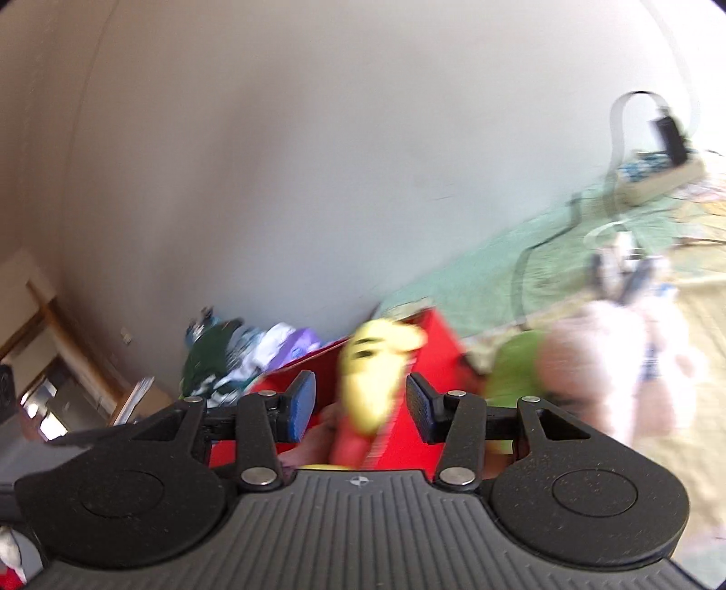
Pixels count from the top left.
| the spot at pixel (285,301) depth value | 91.7cm |
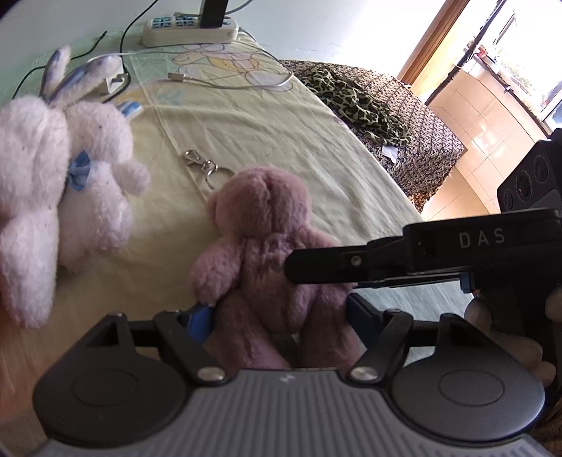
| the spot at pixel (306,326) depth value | 13.4cm |
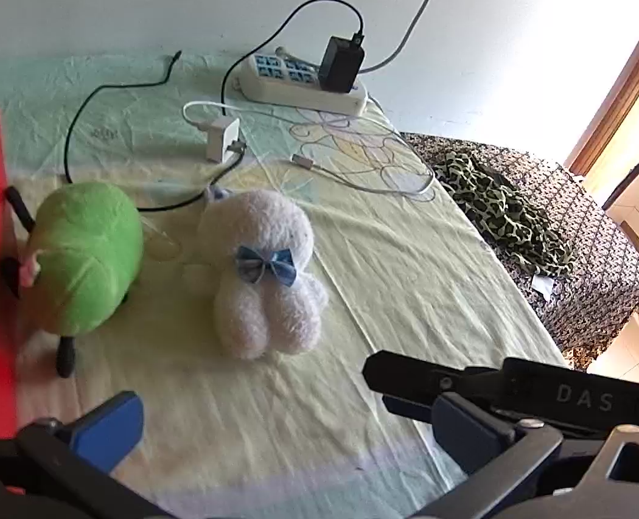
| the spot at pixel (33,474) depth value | 7.2cm |
